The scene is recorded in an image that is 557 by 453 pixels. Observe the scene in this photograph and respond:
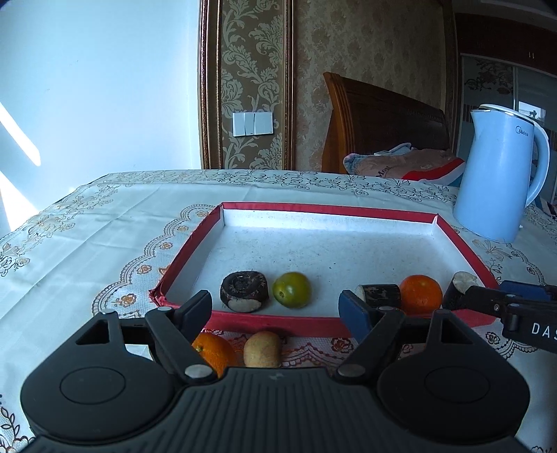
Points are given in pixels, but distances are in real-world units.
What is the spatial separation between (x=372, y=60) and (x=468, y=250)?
59.66 inches

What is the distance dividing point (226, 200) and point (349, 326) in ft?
1.217

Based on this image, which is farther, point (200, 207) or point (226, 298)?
point (200, 207)

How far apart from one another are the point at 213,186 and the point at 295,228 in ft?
0.781

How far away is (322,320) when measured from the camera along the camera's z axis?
0.178 meters

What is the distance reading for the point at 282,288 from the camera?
0.700ft

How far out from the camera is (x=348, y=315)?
121 millimetres

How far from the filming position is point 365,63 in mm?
1235

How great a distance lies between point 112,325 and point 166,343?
2.6 centimetres

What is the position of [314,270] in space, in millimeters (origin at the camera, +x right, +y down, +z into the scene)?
(41, 41, 275)

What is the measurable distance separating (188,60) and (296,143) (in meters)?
0.618

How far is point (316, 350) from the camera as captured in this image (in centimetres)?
18.6

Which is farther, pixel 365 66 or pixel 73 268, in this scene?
pixel 365 66

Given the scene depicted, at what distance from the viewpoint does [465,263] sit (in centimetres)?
25.2

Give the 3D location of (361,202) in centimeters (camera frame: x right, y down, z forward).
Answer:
(15.6, -5.3, 45.5)

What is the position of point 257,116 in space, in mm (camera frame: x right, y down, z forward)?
(-68, -440, 928)

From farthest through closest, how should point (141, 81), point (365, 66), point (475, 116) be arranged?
point (365, 66) > point (141, 81) > point (475, 116)

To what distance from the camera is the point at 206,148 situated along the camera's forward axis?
85.6 cm

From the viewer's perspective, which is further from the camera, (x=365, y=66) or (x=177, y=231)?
(x=365, y=66)

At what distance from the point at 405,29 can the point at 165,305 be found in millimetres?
2260

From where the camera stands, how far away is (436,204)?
1.541ft

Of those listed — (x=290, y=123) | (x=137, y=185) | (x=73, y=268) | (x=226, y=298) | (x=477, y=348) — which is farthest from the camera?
(x=290, y=123)

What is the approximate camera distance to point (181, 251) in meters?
0.246
